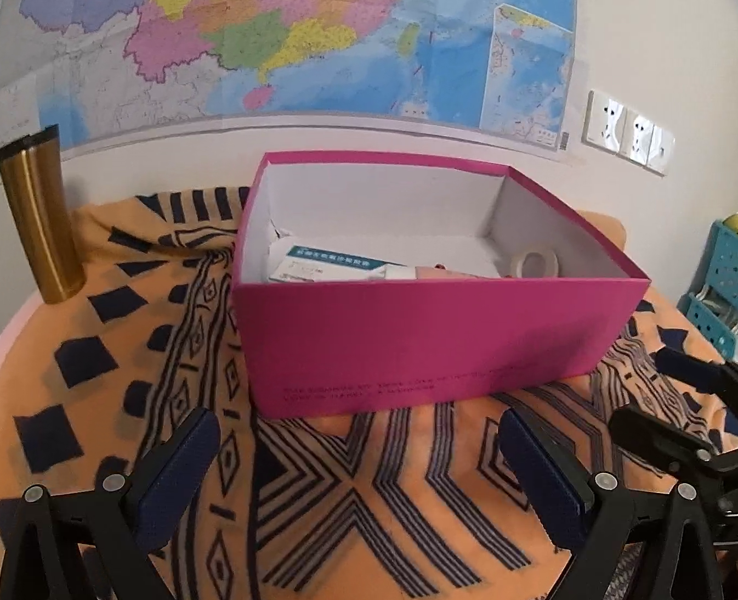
Taking depth into account, what's the distance between pixel (114, 136) and the orange cloth near (358, 503)?

0.484 metres

Distance, pixel (558, 405) to pixel (347, 297)?

0.195 metres

Nearer to camera: pixel (489, 403), or the orange cloth near (358, 503)?

the orange cloth near (358, 503)

